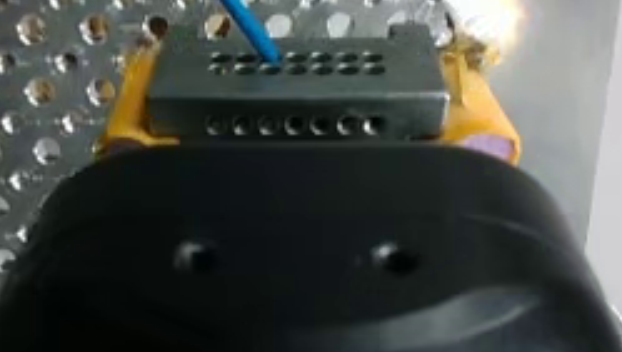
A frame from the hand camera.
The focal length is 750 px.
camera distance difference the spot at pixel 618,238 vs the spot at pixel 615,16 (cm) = 4.2
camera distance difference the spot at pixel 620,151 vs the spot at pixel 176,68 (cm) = 16.5
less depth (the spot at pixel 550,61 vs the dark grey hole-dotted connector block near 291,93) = dark grey hole-dotted connector block near 291,93
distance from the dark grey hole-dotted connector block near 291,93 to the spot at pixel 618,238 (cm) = 22.6
